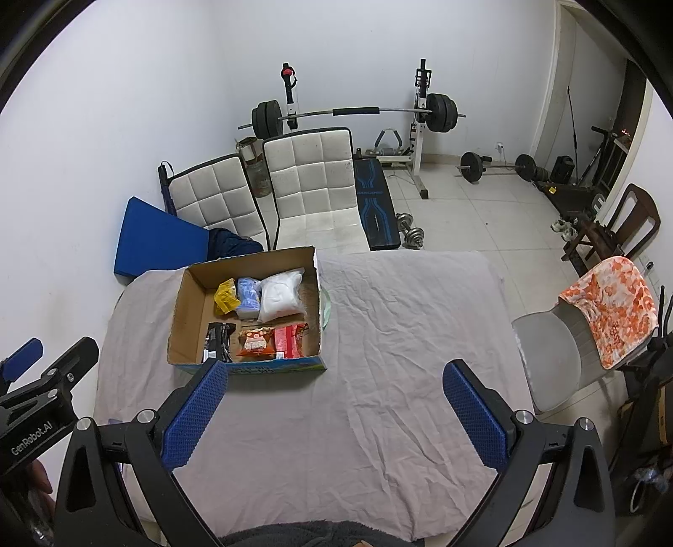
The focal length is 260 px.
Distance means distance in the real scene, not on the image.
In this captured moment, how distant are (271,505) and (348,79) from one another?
2.33 metres

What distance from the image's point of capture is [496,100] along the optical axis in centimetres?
154.2

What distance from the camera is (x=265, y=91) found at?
5.054 feet

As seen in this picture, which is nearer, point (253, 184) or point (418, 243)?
point (418, 243)

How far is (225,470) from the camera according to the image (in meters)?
0.40

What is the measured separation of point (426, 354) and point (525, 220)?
6.583ft

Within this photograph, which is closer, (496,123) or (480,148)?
(496,123)

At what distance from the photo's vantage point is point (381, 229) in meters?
1.56

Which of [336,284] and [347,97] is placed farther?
[347,97]

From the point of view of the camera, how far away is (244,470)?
15.85 inches

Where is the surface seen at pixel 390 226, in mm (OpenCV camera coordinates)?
(366, -376, 1565)

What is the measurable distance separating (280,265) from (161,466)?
1.872ft

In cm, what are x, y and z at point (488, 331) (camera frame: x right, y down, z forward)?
(36.4, 10.3, 52.3)

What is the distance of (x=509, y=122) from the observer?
170.6 centimetres

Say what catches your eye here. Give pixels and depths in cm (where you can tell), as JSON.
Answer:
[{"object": "orange towel", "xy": [610, 312]}, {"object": "grey cloth", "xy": [400, 337], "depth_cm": 54.6}, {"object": "open cardboard box", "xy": [185, 312], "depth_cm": 54.6}]

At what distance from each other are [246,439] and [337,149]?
3.555 feet

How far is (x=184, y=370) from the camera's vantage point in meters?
0.49

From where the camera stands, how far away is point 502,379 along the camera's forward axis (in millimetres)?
454
